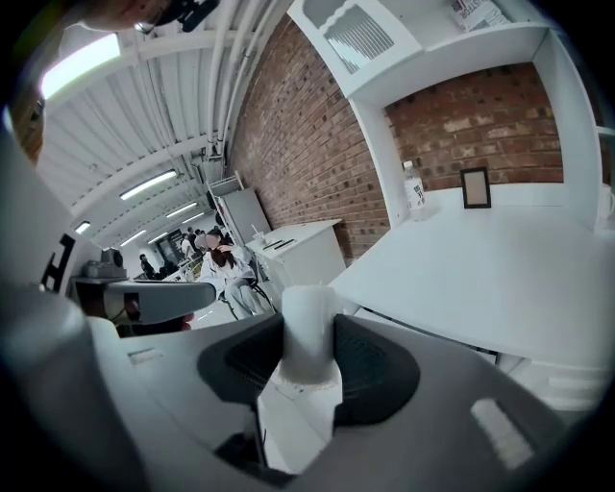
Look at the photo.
- What depth would a depth sensor at the camera report for point x=193, y=257, in meters?
- Roughly 4.34 metres
- Roughly how far is point x=434, y=194 from the small white cylinder at pixel x=307, y=327 in the actual scene, in meters?
- Roughly 0.70 metres
- Now determine: point x=271, y=201 or the small white cylinder at pixel x=307, y=327, which is farther from the camera?
- Point x=271, y=201
- distance from camera to point x=218, y=246, in meters?
- Roughly 1.36 metres
- Could you work out the distance between point x=350, y=199 and point x=218, y=246, in meters?
- Roughly 1.34 metres
- So how far away from us is point x=350, y=199 in this picture, in meters?
- Roughly 0.94 metres
- What's the depth to point x=200, y=218, in meters?
- Roughly 4.92 metres
- Which lies at a shorter distance from the camera: point x=326, y=240 or point x=434, y=194?
- Point x=434, y=194
